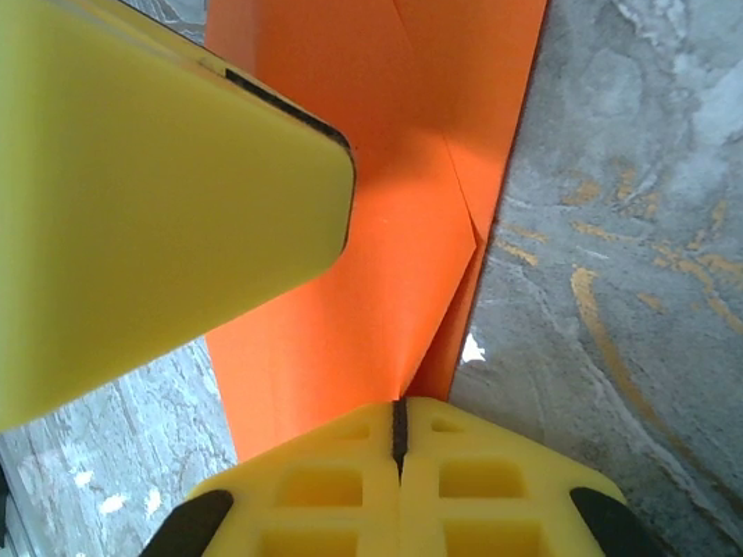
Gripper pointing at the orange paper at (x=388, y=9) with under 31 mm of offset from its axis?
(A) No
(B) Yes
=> A
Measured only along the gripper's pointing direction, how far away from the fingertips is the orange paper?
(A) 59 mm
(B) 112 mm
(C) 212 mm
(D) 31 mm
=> D
